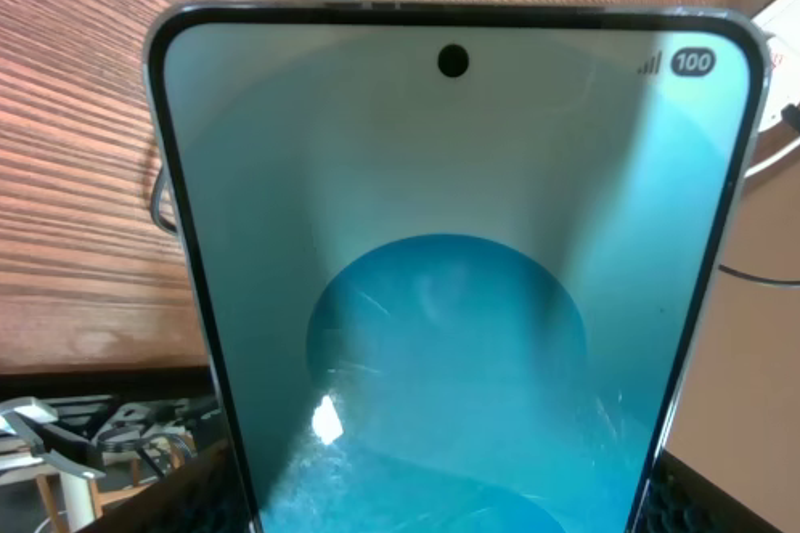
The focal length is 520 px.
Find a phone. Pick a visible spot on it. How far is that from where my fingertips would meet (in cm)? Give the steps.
Where the fingertips would meet: at (437, 470), depth ≈ 9.5 cm
Phone: at (453, 166), depth ≈ 6.7 cm
Forward = object depth - fingertip depth = 6.7 - 9.5 = -2.8 cm
Right of the fingertips ≈ 0.2 cm
Down from the fingertips ≈ -4.9 cm
Distance = sqrt(forward^2 + right^2 + down^2) = sqrt((-2.8)^2 + 0.2^2 + (-4.9)^2) = 5.6 cm
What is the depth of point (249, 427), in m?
0.086
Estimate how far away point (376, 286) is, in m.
0.075
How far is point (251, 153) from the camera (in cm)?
6.6
